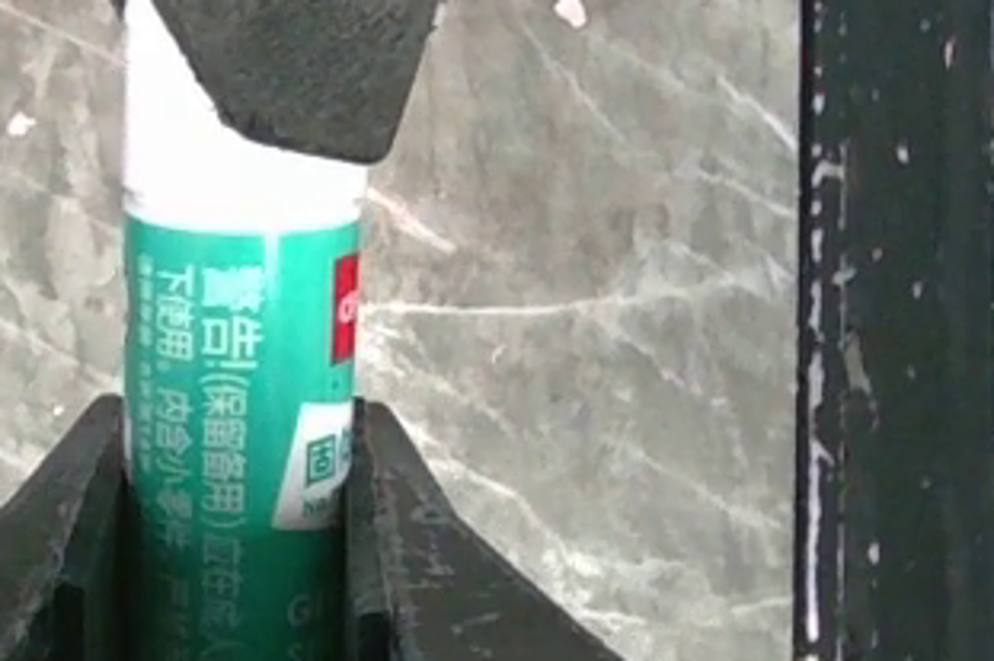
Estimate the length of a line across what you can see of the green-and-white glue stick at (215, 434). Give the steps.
True size: about 1.8 cm
Opposite edges: (129, 434), (349, 434)
Size in the image = 349 - 129 = 220 px
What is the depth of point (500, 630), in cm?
8.2
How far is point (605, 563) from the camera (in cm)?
37.3
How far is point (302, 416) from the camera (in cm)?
10.9
